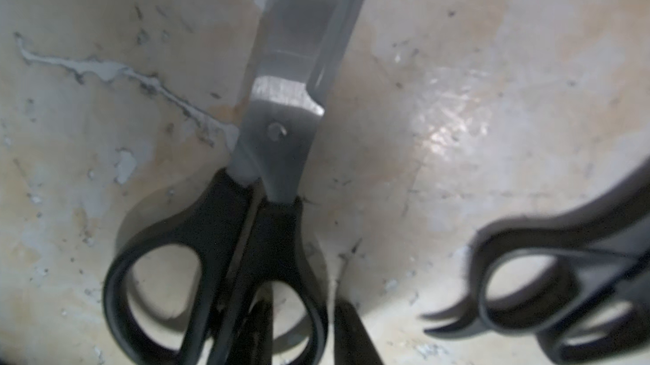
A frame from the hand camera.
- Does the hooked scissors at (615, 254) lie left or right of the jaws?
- right
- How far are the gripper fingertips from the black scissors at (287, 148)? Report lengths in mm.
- roughly 56 mm
